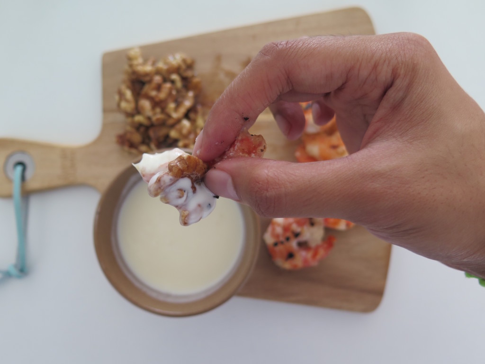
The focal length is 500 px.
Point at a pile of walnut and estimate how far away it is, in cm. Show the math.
Pixel: (159, 103)
Edge pixels: (157, 149), (160, 59)
Span in the image = √((160 - 157)² + (149 - 59)²) = 90 px
True span ≈ 5.2 cm
Distance from the camera = focal length · true span / span in the image = 500 · 5.2 / 90 = 28.9 cm
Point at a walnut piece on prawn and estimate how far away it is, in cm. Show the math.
Pixel: (189, 176)
Edge pixels: (148, 194), (265, 144)
Span in the image = √((265 - 148)² + (194 - 144)²) = 127 px
True span ≈ 5.1 cm
Distance from the camera = focal length · true span / span in the image = 500 · 5.1 / 127 = 20.1 cm
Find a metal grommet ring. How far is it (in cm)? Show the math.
Pixel: (17, 160)
Edge pixels: (3, 164), (35, 165)
Span in the image = √((35 - 3)² + (165 - 164)²) = 32 px
True span ≈ 1.9 cm
Distance from the camera = focal length · true span / span in the image = 500 · 1.9 / 32 = 29.7 cm
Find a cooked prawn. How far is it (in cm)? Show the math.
Pixel: (297, 242)
Edge pixels: (264, 240), (333, 244)
Span in the image = √((333 - 264)² + (244 - 240)²) = 69 px
True span ≈ 3.8 cm
Distance from the camera = focal length · true span / span in the image = 500 · 3.8 / 69 = 27.5 cm
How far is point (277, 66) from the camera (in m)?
0.207
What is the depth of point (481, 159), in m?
0.197
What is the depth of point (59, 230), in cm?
32.1
